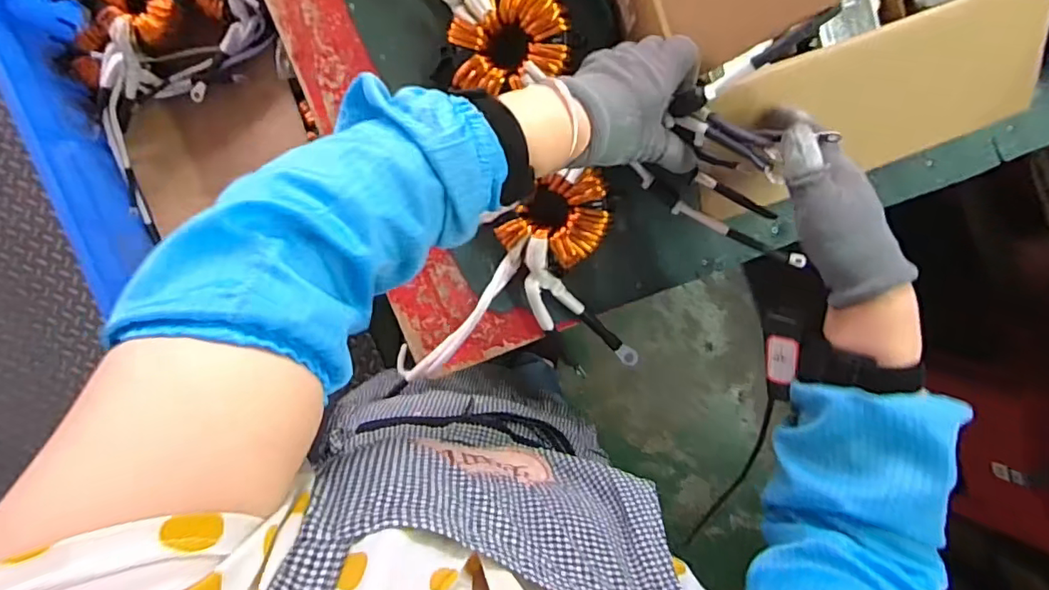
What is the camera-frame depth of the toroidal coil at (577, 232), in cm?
54.7
